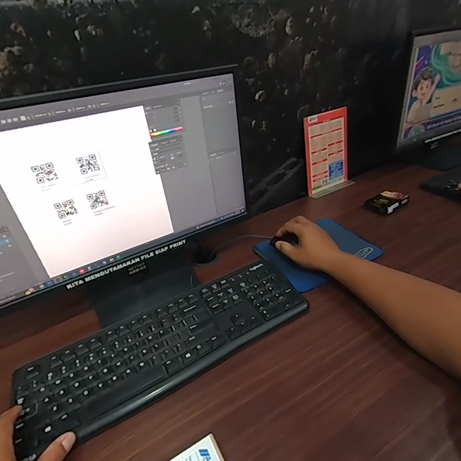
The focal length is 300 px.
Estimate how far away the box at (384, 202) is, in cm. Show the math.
Edge pixels: (364, 205), (409, 197)
Actual span ≈ 11.6 cm
Span in the image = √((409 - 364)² + (205 - 197)²) = 46 px
Distance = focal length · actual span / span in the image = 300 · 11.6 / 46 = 75.7 cm
